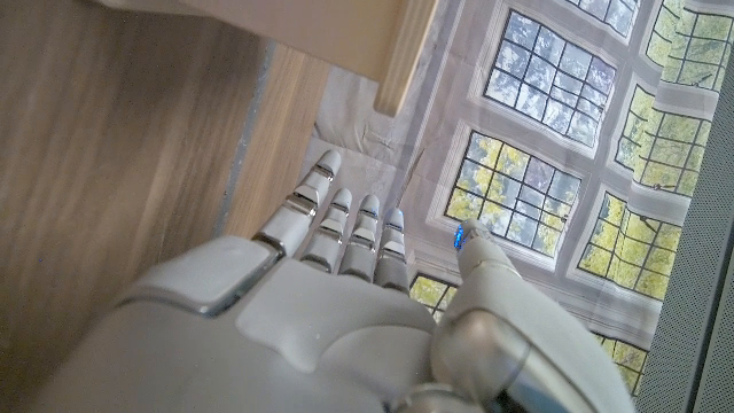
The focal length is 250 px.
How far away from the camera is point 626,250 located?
23.91 inches

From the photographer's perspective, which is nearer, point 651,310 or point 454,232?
point 454,232

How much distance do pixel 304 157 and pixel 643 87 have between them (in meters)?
0.743

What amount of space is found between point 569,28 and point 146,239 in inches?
28.90

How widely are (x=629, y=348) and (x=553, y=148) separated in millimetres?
497

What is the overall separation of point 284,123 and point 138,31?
8.50 inches

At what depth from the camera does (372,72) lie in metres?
0.088

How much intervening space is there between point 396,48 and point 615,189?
2.304 feet

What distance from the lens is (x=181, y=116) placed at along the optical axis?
14.2 cm

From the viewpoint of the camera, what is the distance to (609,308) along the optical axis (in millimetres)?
580

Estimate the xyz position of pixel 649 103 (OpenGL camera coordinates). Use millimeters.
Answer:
(618, 229, -566)

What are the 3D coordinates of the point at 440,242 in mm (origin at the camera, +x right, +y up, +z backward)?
(136, -49, -496)

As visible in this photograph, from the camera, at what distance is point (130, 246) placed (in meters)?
0.132

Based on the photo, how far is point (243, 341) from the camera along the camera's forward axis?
55mm

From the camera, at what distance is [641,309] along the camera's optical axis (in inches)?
23.79

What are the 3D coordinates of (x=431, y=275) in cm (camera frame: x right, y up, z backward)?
(11.8, -10.9, -49.8)

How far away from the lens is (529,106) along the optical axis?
50.5 centimetres

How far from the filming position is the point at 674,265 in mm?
585

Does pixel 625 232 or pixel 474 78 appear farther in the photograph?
pixel 625 232

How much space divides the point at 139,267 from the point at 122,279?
1.1cm
